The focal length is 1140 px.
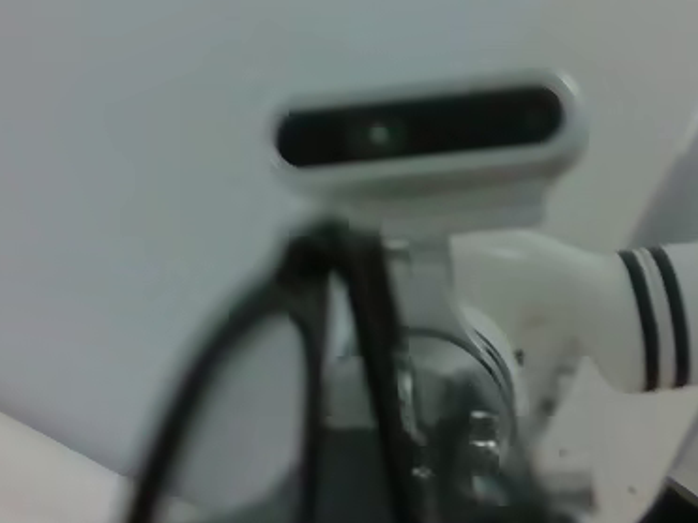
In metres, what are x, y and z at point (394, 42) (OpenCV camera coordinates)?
(0.032, -0.152, 0.786)

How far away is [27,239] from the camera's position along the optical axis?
0.794 m

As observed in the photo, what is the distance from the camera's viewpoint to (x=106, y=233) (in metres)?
0.793

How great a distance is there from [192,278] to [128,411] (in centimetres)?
10.3

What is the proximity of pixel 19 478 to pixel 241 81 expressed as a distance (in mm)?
298

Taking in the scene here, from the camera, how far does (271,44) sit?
0.785 m

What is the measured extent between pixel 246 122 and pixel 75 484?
26.5cm

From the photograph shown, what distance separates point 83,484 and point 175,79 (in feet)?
0.913

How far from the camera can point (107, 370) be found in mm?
798

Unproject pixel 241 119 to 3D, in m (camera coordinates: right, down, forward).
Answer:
(-0.075, -0.099, 0.788)

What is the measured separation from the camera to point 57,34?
0.787m

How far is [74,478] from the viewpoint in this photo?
0.743m

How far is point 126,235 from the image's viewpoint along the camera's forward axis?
0.793 metres

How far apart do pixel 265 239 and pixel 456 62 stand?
0.181 metres

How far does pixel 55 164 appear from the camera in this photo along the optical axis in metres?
0.791

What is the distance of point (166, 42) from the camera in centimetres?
78.6

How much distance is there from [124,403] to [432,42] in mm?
330

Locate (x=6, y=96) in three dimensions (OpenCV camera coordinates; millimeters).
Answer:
(-238, -115, 790)
